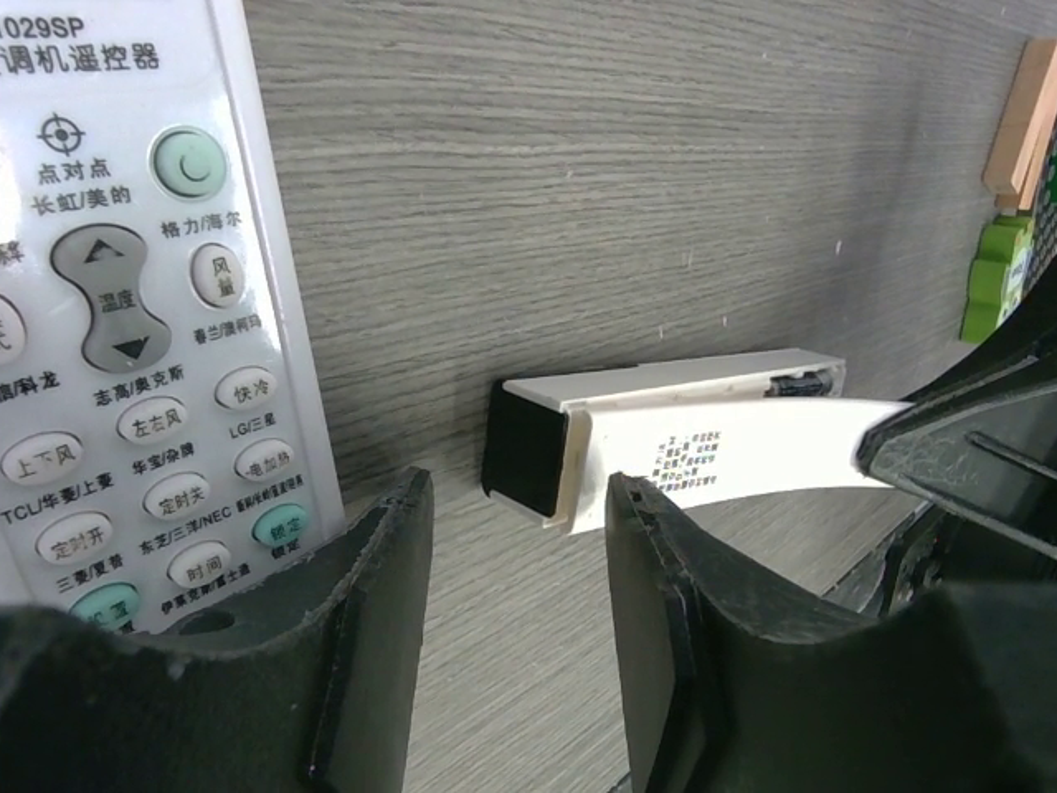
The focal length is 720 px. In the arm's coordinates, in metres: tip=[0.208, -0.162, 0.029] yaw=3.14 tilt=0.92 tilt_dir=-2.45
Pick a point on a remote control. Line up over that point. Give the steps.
Remote control: pixel (78, 342)
Where the gripper would land: (463, 457)
Error right in the picture ≈ -0.075 m
Error up in the picture ≈ 0.046 m
Picture right, in the arm's axes = (cos(yaw), sin(yaw)) = (cos(3.14), sin(3.14)) = (-1.000, 0.002)
Picture up, in the arm's axes = (-sin(yaw), cos(yaw)) = (-0.002, -1.000)
Move = error right × picture right + error up × picture up = -0.075 × (-1.000, 0.002) + 0.046 × (-0.002, -1.000) = (0.075, -0.046) m
New position = tip + move = (0.208, -0.162) + (0.075, -0.046) = (0.283, -0.208) m
Distance to move = √(0.075² + (-0.046)²) = 0.088 m
Already lined up (within 0.02 m)? 0.088 ≥ 0.02, so no
